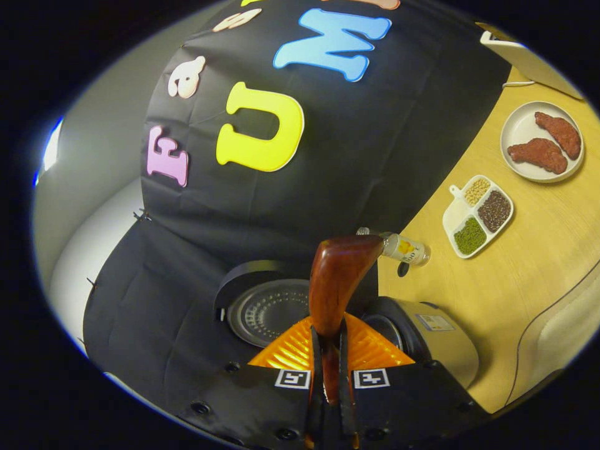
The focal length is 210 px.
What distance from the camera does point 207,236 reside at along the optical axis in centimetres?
103.4

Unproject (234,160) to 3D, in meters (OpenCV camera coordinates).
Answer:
(-0.262, -0.278, 0.717)

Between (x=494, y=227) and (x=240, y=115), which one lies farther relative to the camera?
(x=240, y=115)

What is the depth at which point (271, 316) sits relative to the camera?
0.379 meters

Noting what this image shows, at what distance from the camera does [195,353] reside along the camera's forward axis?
670 mm

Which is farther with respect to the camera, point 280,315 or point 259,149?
point 259,149

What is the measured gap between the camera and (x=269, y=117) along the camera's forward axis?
1.952 ft

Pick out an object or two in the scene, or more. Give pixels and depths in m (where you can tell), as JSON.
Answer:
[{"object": "cooker", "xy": [429, 344]}, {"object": "tabletop", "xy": [529, 244]}, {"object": "lid", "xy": [269, 309], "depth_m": 0.373}, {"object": "wooden spoon", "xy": [338, 275], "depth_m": 0.087}]

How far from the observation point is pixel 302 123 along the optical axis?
57.2 centimetres

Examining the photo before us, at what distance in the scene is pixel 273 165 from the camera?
0.683m

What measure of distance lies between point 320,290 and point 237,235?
92.2 cm

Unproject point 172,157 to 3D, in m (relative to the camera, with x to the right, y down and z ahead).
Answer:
(-0.683, -0.391, 0.843)

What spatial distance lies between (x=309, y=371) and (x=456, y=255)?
42.9 centimetres

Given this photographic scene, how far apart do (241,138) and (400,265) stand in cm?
74.0

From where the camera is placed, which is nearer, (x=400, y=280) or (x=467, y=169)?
(x=467, y=169)

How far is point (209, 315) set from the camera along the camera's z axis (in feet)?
2.746

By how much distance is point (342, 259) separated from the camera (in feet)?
0.279

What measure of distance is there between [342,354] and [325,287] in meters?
0.042
